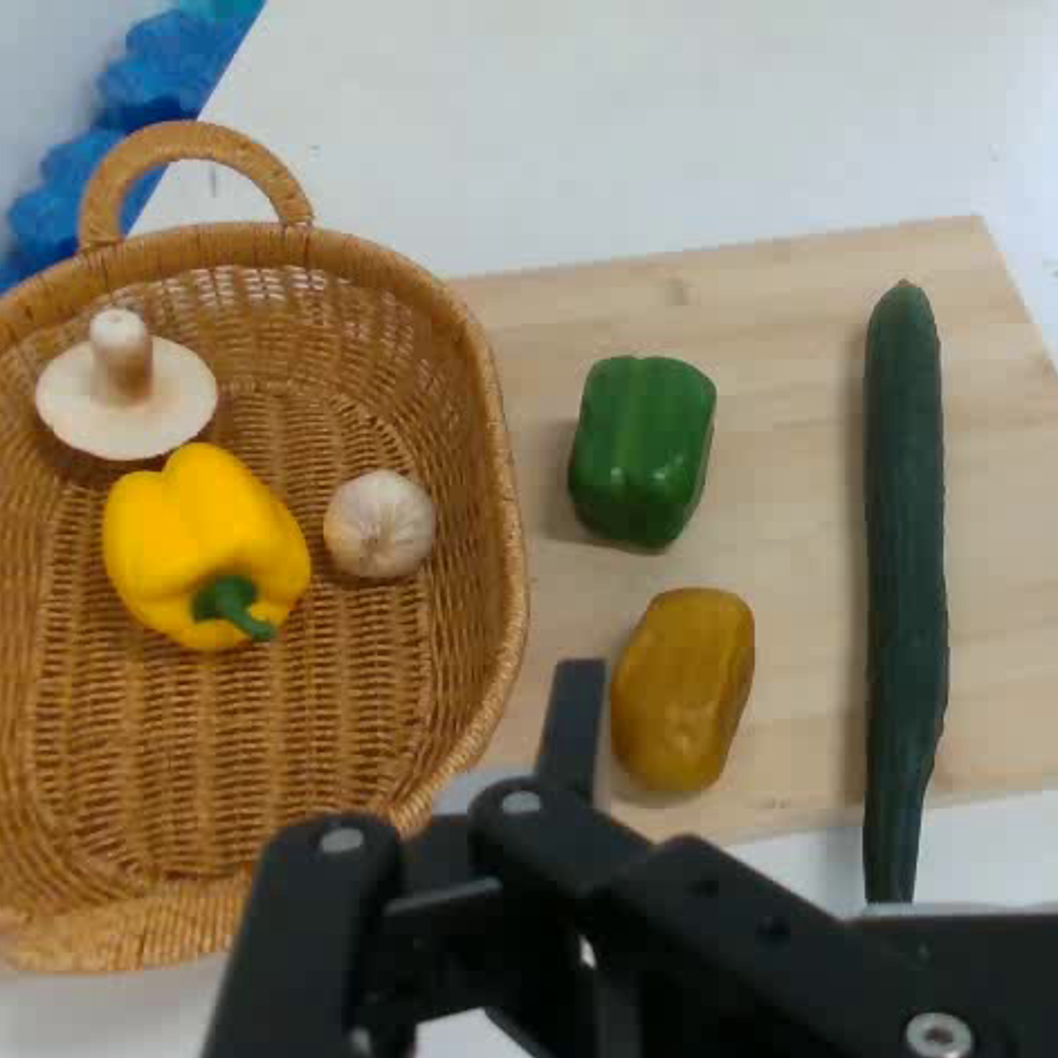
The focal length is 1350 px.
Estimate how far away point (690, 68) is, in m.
0.889
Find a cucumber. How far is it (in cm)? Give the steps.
Position in the image: (906, 585)
Edges: (868, 593), (946, 593)
Size in the image = 946 - 868 = 78 px
True size ~ 3.5 cm
Depth = focal length * true size / size in the image = 1350 * 3.5 / 78 = 60.6 cm
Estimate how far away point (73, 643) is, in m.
0.605
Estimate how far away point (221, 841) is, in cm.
55.3
